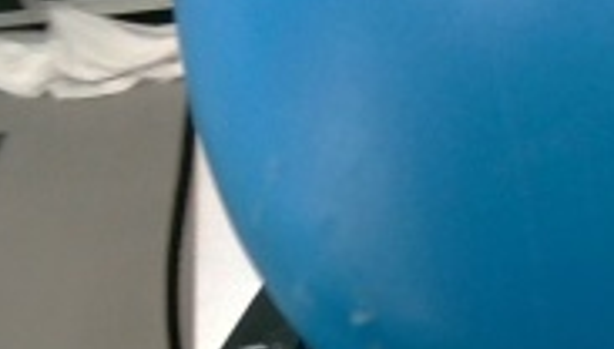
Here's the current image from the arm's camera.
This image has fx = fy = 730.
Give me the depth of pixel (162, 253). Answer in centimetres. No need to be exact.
It's roughly 143 cm from the lens.
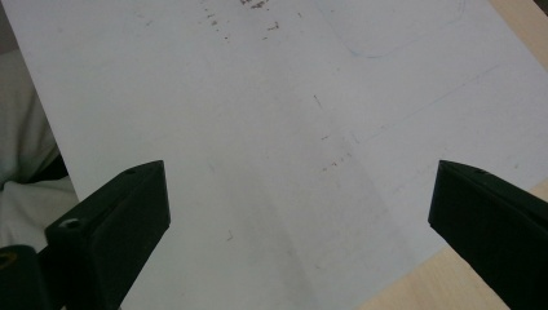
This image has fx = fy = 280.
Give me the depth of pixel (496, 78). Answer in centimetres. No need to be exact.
It's roughly 32 cm from the lens.
